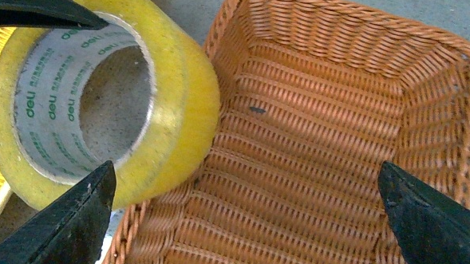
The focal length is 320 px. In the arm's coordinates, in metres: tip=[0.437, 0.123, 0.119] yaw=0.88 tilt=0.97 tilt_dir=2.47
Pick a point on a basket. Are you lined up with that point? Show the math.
Basket: pixel (326, 142)
Spot straight below the gripper: (225, 220)
Gap right in the picture ≈ 0.096 m
Gap up in the picture ≈ 0.071 m
Picture right, in the arm's axes = (cos(yaw), sin(yaw)) = (cos(0.88), sin(0.88)) = (0.637, 0.771)
Picture up, in the arm's axes = (-sin(yaw), cos(yaw)) = (-0.771, 0.637)
Move = gap right × picture right + gap up × picture up = 0.096 × (0.637, 0.771) + 0.071 × (-0.771, 0.637) = (0.006, 0.119) m
New position = tip + move = (0.437, 0.123) + (0.006, 0.119) = (0.443, 0.242) m
Length of the move = √(0.006² + 0.119²) = 0.119 m
Lined up (within 0.02 m)? 0.119 ≥ 0.02, so no
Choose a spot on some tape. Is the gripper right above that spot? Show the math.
Tape: pixel (174, 102)
Spot straight below the gripper: (225, 220)
Gap right in the picture ≈ -0.025 m
Gap up in the picture ≈ 0.032 m
Picture right, in the arm's axes = (cos(yaw), sin(yaw)) = (cos(0.88), sin(0.88)) = (0.637, 0.771)
Picture up, in the arm's axes = (-sin(yaw), cos(yaw)) = (-0.771, 0.637)
Move = gap right × picture right + gap up × picture up = -0.025 × (0.637, 0.771) + 0.032 × (-0.771, 0.637) = (-0.041, 0.001) m
New position = tip + move = (0.437, 0.123) + (-0.041, 0.001) = (0.396, 0.124) m
Length of the move = √((-0.041)² + 0.001²) = 0.041 m
Lined up (within 0.02 m)? 0.041 ≥ 0.02, so no
